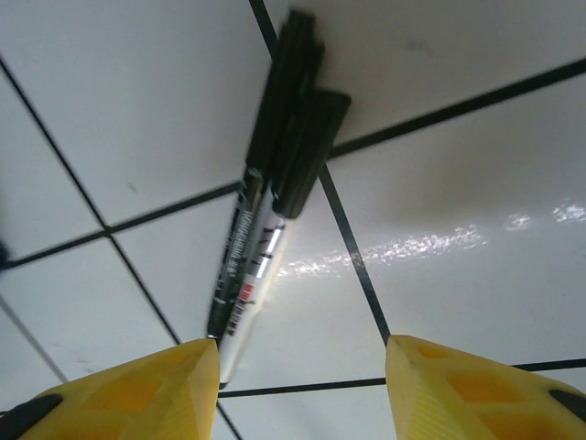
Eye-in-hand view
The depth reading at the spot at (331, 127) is 10.5 centimetres.
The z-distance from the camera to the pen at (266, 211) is 12.2 centimetres.
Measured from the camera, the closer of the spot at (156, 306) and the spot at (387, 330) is the spot at (387, 330).
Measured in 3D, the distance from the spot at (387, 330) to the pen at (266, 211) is 6.8 centimetres.
